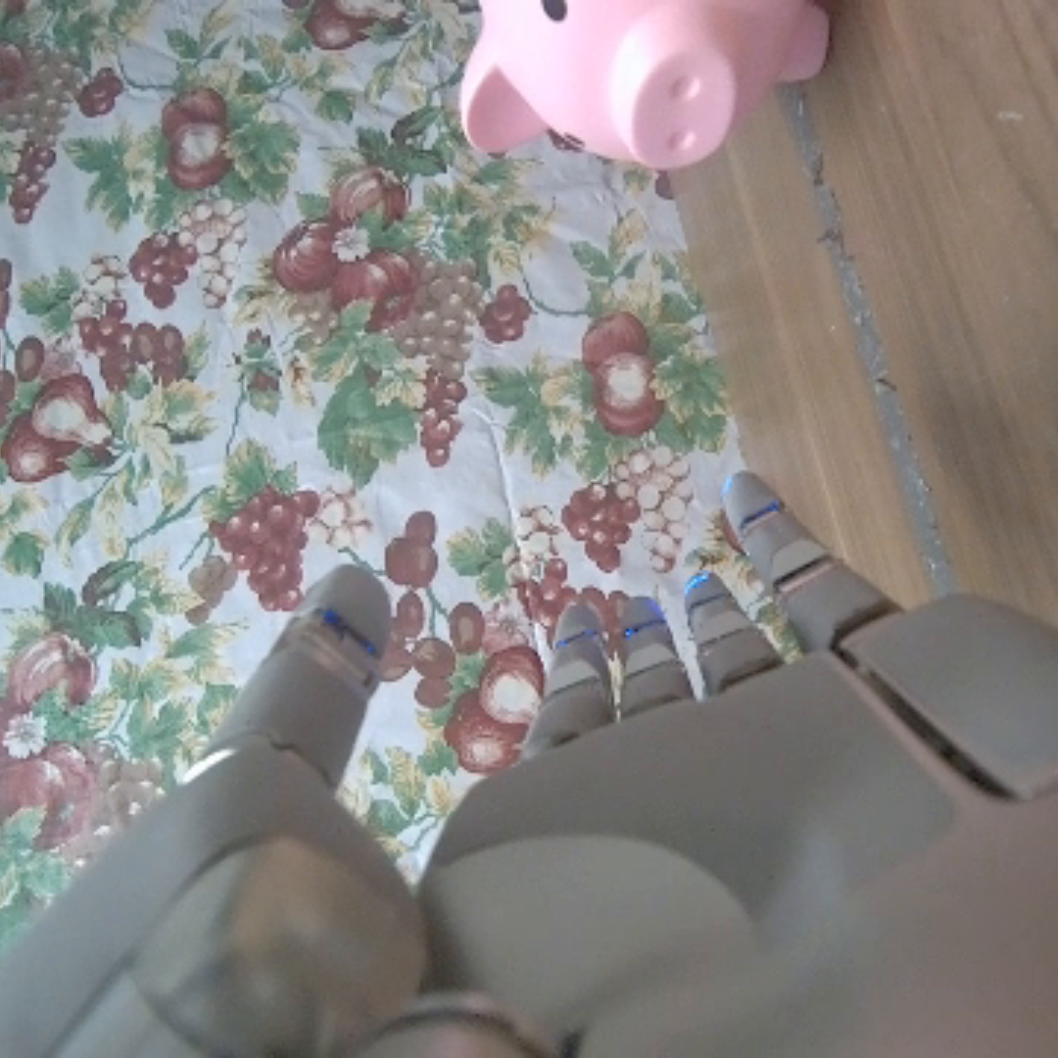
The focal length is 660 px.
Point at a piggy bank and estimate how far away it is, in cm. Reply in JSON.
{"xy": [633, 74], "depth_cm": 18.4}
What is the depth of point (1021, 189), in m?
0.156
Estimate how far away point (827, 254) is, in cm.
27.3
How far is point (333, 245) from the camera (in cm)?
54.9
